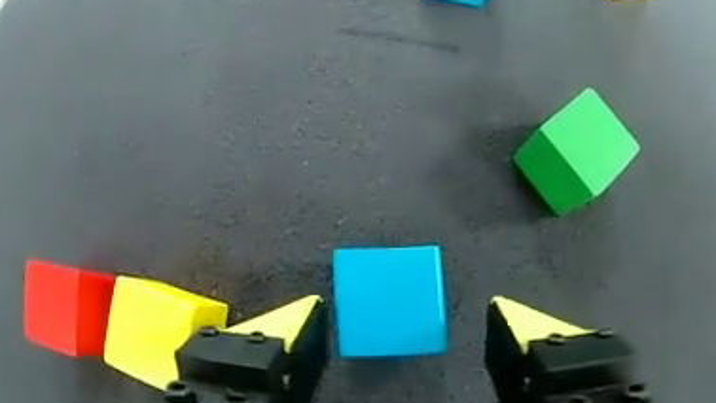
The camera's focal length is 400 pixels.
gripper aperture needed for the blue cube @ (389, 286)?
0.028 m
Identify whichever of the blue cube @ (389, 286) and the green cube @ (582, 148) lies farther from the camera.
the green cube
